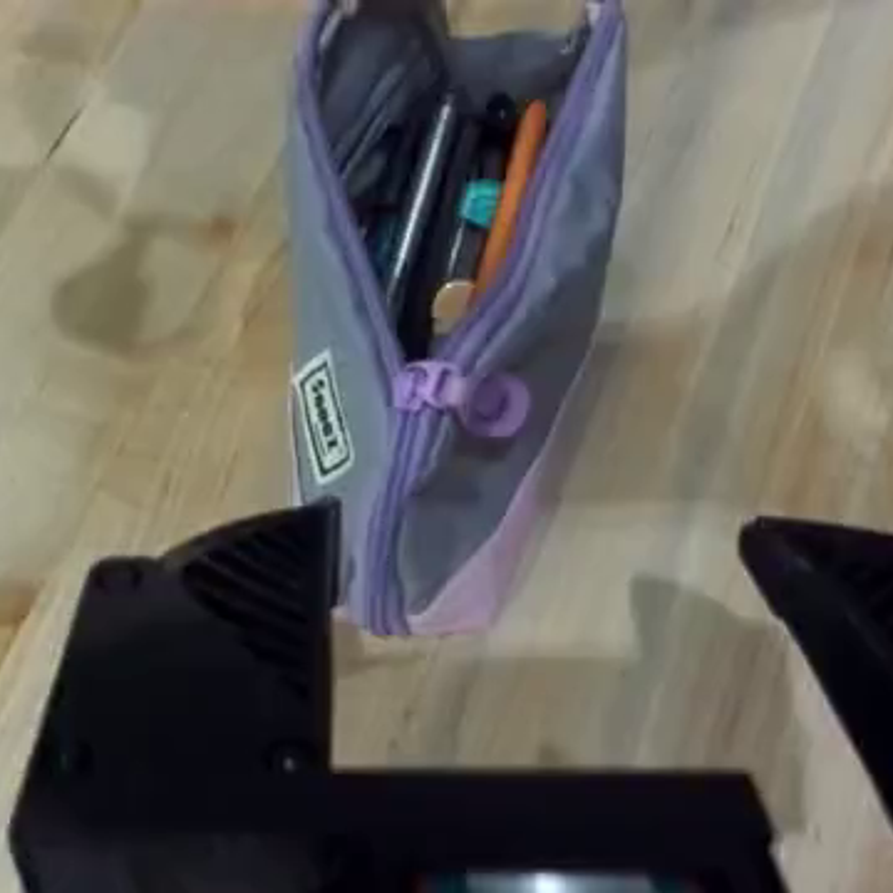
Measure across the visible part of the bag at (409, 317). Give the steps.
Physical size ~ 9.9 cm
Opposite edges: (296, 317), (599, 317)
Size in pixels = 599 - 296 = 303 px
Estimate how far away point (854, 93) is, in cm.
37.8
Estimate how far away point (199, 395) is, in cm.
35.1
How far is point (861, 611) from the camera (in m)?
0.13
